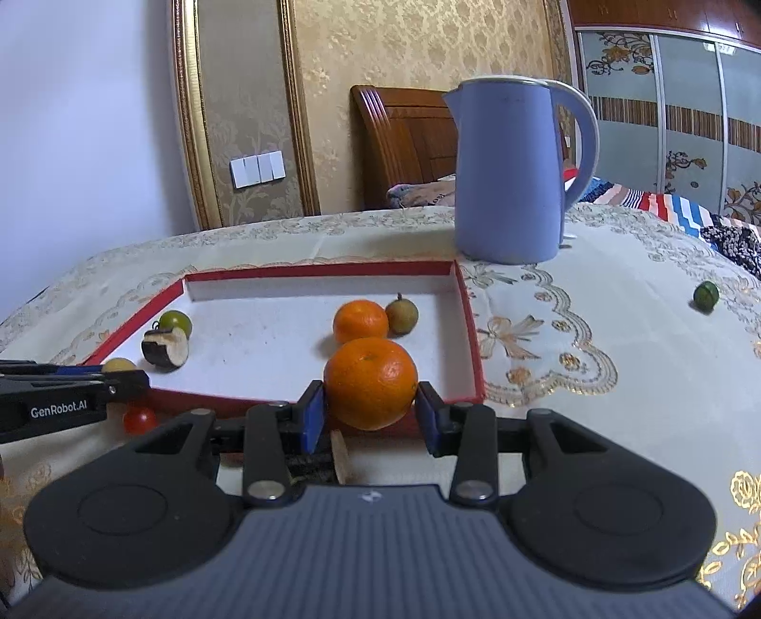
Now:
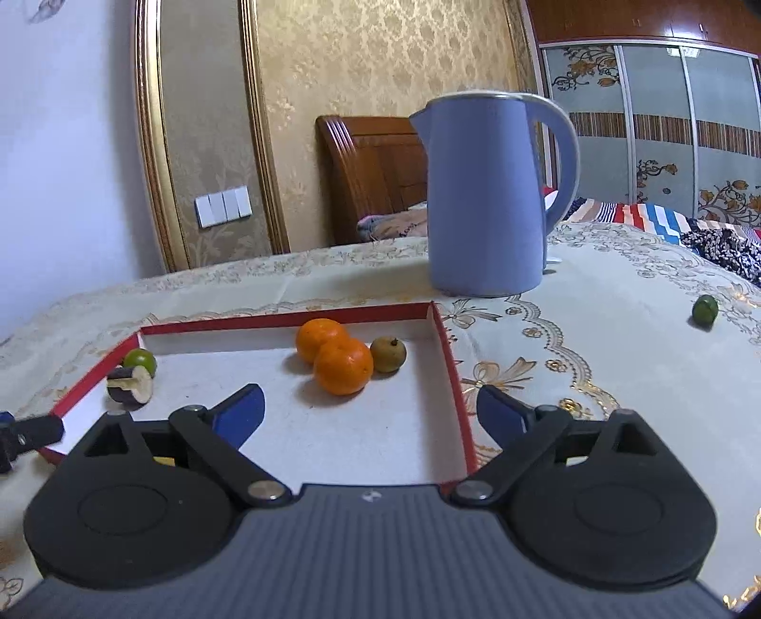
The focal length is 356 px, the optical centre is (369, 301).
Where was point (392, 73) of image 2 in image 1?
[427, 46]
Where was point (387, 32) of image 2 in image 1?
[423, 7]
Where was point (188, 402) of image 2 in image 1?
[231, 339]
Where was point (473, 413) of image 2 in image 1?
[486, 357]
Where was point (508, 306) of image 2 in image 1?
[524, 273]
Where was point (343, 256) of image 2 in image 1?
[374, 220]
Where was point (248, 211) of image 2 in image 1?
[282, 174]
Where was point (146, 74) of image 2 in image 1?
[184, 44]
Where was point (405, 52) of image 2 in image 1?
[440, 27]
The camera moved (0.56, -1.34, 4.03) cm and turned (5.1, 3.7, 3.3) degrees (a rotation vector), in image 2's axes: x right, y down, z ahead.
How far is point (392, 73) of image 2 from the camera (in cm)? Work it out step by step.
In image 1: (427, 46)
Lens distortion: too large to triangulate
Depth by eye ≈ 140.2 cm
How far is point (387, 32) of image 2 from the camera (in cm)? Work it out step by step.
In image 1: (423, 7)
Lens distortion: too large to triangulate
Depth by eye ≈ 132.9 cm
